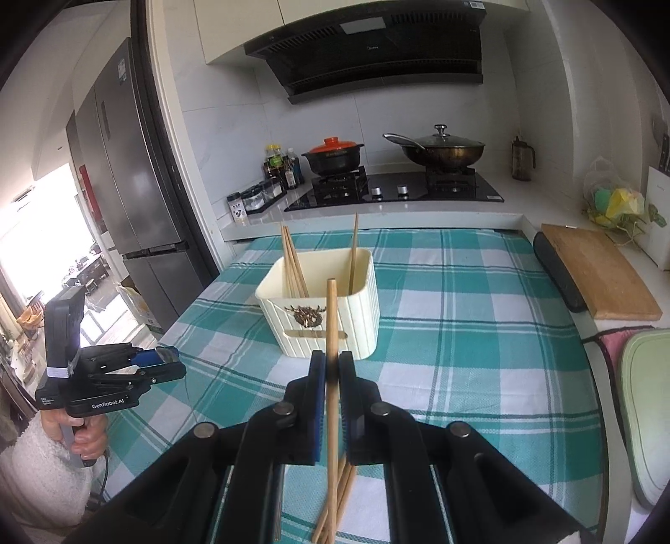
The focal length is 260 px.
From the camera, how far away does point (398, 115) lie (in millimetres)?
949

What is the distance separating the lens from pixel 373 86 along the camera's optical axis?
836 millimetres

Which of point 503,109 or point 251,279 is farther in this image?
point 503,109

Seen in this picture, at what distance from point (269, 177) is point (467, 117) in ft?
3.205

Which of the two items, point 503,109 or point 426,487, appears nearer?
point 426,487

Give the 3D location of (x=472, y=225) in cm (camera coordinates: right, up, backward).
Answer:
(39.2, 17.4, -61.5)

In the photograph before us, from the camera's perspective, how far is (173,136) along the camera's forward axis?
636mm

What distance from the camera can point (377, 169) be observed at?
1135 millimetres

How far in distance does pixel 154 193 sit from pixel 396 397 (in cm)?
110.0

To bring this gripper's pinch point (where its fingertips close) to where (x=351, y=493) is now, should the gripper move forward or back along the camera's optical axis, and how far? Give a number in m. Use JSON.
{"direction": "forward", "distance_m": 0.090}

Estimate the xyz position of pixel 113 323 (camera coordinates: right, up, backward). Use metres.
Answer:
(-2.794, -0.439, -2.418)

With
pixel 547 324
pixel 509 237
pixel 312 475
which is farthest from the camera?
pixel 509 237

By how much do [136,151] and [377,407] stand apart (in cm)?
120.0

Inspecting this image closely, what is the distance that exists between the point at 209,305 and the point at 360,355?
0.421 meters

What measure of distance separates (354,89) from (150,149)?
2.856 ft

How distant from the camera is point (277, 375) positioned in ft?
1.265

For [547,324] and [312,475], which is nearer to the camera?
[312,475]

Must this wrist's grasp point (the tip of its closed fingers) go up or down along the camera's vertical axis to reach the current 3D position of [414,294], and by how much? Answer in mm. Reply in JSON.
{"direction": "up", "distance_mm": 26}

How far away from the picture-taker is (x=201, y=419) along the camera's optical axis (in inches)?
13.02

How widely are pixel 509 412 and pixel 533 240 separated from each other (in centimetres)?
42.7

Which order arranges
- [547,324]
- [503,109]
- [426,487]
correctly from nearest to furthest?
[426,487] < [547,324] < [503,109]

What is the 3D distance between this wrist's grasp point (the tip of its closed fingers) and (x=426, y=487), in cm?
9.1

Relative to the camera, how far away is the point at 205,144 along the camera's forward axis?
2.558 ft

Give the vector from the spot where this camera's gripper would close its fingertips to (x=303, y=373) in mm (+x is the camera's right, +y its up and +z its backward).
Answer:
(-42, -94, -252)

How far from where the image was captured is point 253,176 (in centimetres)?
107.7

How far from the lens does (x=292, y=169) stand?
116.3 cm

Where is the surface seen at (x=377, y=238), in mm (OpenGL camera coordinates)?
(129, 137, -684)
